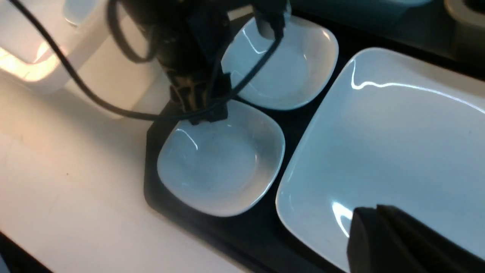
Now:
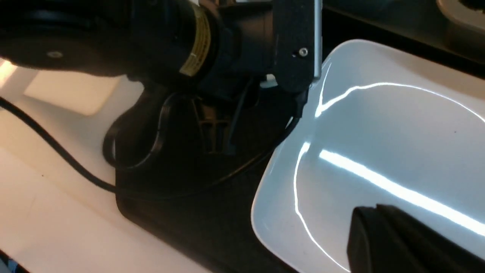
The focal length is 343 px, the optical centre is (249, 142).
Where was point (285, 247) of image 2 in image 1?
[310, 238]
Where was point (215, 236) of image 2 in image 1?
[240, 228]
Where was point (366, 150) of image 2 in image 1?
[385, 146]
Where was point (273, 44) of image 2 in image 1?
moved
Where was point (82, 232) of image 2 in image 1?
[105, 227]
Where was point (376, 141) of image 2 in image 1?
[394, 138]
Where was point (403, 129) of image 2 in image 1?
[419, 127]
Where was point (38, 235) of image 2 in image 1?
[59, 231]
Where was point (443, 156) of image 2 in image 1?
[458, 150]
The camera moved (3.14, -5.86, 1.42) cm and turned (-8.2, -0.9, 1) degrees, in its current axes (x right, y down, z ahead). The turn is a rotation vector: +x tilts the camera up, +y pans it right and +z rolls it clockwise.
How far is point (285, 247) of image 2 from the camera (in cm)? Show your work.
In image 1: (310, 238)
Lens distortion: small
Corrected for the turn = (310, 238) rotated by (8.2, 0.9, -1) degrees = (315, 186)
Disparity in y = 186 − 247 = -61 px
Pixels from centre = 186 − 142 = 44 px
Depth = (focal length × move down − pixels from centre × move ahead) / disparity = (343 × (-5.86) − 44 × 1.42) / (-61) = (-2009.98 − 62.48) / (-61) = -2072.46 / (-61) = 34.0 cm
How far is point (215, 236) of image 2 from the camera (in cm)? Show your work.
In image 1: (240, 228)
Lens distortion: small
Corrected for the turn = (240, 228) rotated by (8.2, 0.9, -1) degrees = (247, 177)
Disparity in y = 177 − 236 = -59 px
Pixels from centre = 177 − 142 = 35 px
Depth = (focal length × move down − pixels from centre × move ahead) / disparity = (343 × (-5.86) − 35 × 1.42) / (-59) = (-2009.98 − 49.7) / (-59) = -2059.68 / (-59) = 34.9 cm
